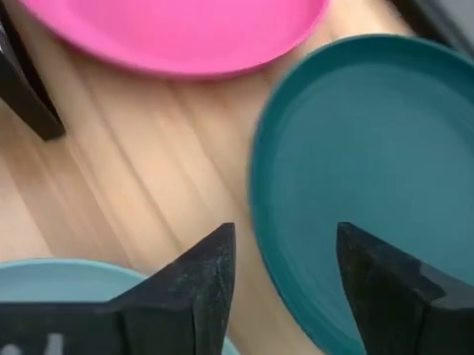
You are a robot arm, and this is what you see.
- From fingertips to the dark teal plate at (410, 168), what's the distance? In centimeters, please. Roughly is fine. Digits only.
= 13
